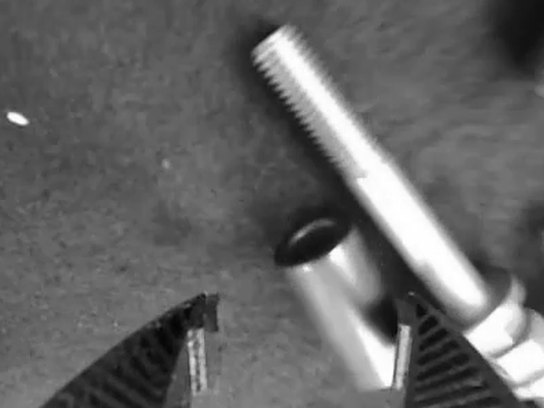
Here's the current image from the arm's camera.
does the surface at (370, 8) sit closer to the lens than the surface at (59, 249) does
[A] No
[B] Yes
B
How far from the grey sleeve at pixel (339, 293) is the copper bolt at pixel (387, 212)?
21mm.
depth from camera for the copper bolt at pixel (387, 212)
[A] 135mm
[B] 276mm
A
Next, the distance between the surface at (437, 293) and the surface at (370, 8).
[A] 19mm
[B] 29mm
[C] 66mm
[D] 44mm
C
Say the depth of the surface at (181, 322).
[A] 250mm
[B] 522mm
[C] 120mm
C
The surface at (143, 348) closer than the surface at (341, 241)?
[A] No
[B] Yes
B
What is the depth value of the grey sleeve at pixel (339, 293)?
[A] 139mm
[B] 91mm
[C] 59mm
A
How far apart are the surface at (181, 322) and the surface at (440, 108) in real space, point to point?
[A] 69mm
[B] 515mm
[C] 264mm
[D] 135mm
A
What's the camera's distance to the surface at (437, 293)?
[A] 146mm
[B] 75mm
A
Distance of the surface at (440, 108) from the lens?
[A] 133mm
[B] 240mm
A
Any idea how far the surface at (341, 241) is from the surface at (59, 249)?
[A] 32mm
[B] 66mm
B
